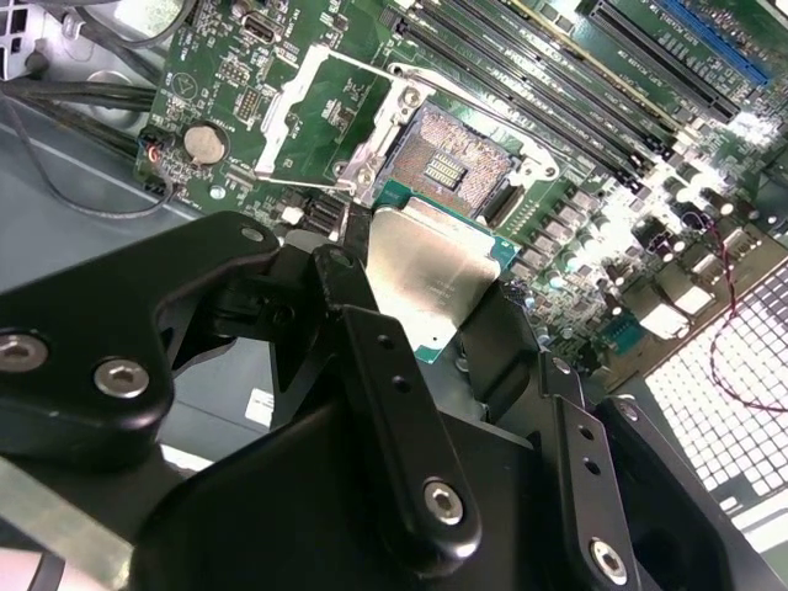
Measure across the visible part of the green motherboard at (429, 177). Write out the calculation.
True span ≈ 33.0 cm
Opposite edges: (140, 177), (761, 177)
Apparent span = 761 − 140 = 621 px
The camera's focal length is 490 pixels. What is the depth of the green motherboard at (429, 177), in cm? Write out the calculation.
Distance = focal length × true span / apparent span = 490 × 33.0 / 621 = 26.0 cm
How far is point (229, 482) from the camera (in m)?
0.061
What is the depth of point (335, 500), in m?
0.065
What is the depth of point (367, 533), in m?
0.063
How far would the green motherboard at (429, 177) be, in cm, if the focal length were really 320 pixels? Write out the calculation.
Distance = focal length × true span / apparent span = 320 × 33.0 / 621 = 17.0 cm
